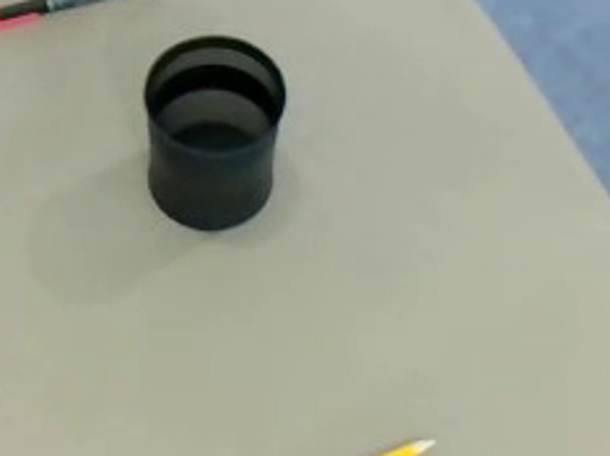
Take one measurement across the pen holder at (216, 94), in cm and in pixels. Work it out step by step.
Actual size ~ 12.0 cm
Edges: (214, 37), (214, 229)
Apparent size = 229 - 37 = 192 px
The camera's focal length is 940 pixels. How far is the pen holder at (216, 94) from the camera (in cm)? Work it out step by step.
Depth = focal length * actual size / apparent size = 940 * 12.0 / 192 = 58.8 cm
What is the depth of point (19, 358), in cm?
56.5
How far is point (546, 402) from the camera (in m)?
0.566
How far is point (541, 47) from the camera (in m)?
1.882
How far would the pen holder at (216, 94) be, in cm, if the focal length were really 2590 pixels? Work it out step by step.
Depth = focal length * actual size / apparent size = 2590 * 12.0 / 192 = 161.9 cm
